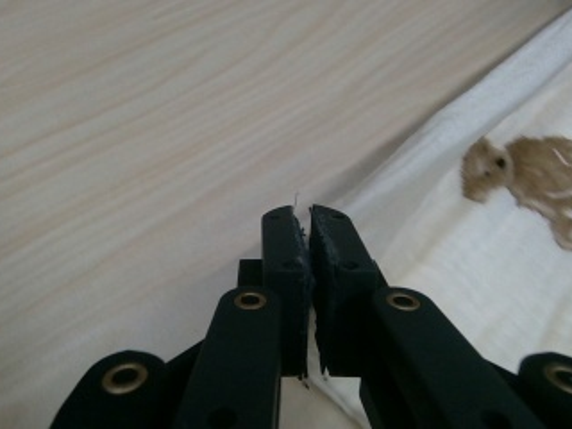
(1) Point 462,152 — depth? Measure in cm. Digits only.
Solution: 20.2
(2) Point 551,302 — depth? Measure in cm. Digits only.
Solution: 16.4
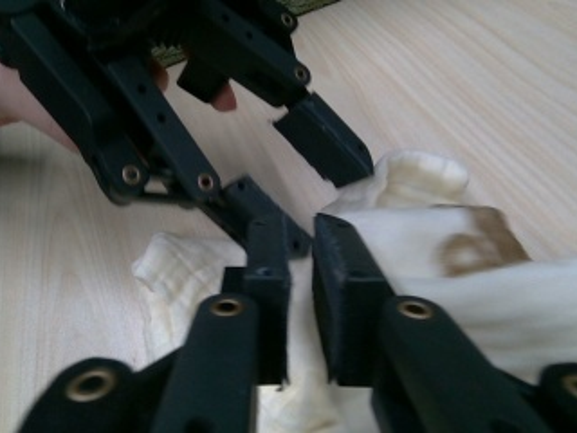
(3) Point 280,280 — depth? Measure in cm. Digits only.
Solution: 7.3
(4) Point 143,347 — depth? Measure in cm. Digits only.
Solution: 17.2
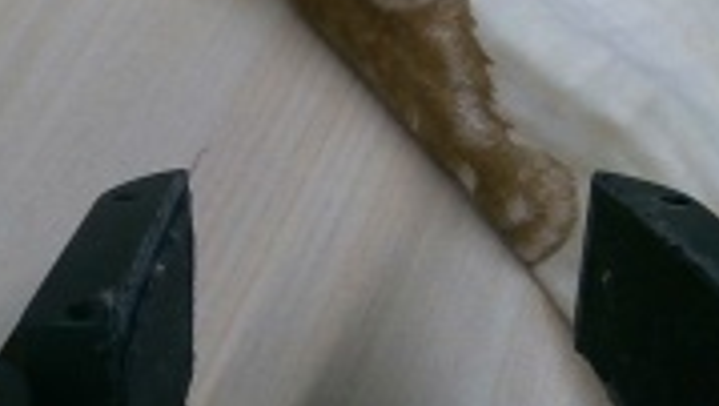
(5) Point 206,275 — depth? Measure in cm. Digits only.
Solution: 13.4
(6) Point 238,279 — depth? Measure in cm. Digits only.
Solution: 13.5
